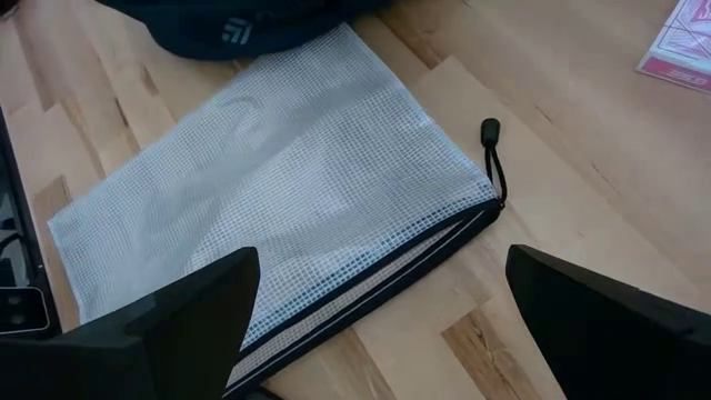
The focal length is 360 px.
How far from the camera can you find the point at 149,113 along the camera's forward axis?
35.3 cm

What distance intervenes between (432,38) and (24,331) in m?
0.406

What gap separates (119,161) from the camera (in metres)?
0.348

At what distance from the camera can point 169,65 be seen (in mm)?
363

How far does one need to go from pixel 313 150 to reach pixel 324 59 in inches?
3.30

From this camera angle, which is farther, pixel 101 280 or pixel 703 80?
pixel 101 280

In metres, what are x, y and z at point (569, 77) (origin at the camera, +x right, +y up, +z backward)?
(0.148, 0.085, -0.244)

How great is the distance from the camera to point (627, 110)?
0.749ft

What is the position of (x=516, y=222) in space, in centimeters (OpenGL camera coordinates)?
(10.5, -1.4, -23.1)

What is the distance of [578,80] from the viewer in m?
0.242

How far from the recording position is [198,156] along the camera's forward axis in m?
0.320

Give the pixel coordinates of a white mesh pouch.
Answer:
[300, 190]

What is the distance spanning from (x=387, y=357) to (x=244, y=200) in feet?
0.519

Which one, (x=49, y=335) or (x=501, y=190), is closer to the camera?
(x=501, y=190)

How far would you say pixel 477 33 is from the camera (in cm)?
27.3

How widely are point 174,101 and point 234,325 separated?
32.3 centimetres

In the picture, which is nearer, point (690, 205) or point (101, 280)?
point (690, 205)

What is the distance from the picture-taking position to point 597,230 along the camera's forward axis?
216mm
